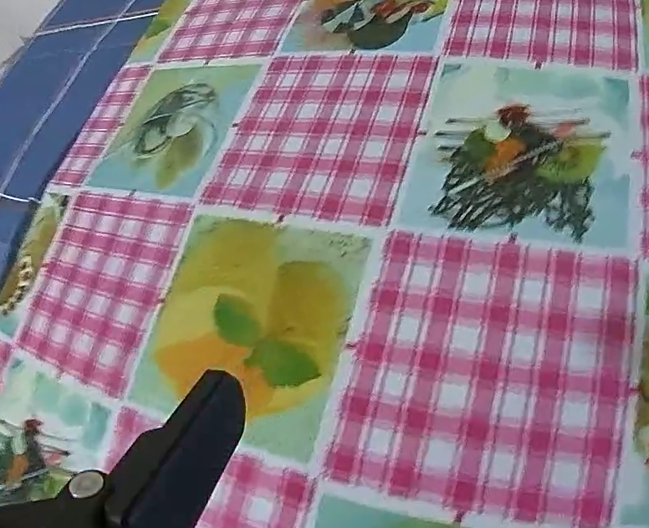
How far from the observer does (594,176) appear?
232mm

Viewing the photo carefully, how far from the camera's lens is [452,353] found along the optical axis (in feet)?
0.724

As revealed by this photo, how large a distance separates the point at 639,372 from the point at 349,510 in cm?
13.8

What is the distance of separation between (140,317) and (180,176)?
0.315 feet

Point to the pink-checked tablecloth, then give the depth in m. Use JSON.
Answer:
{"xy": [470, 326], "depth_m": 0.223}

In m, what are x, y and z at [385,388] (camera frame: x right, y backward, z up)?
(0.026, -0.224, -0.056)

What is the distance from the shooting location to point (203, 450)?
96 millimetres

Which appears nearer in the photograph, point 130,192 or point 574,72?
point 574,72

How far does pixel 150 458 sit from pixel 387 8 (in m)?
0.338

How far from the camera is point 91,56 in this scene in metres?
0.472

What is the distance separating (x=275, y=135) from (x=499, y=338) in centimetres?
18.7

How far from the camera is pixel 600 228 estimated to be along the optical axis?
22.0 centimetres

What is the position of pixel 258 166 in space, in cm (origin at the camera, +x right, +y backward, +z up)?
(-4.1, -31.0, 5.8)

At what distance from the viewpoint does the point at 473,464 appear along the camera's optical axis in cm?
19.6

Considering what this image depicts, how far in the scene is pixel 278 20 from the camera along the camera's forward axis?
0.369 meters

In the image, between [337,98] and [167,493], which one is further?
[337,98]

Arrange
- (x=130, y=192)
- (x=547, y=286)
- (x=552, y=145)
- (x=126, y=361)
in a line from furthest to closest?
(x=130, y=192) > (x=126, y=361) > (x=552, y=145) > (x=547, y=286)

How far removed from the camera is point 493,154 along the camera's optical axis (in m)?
0.258
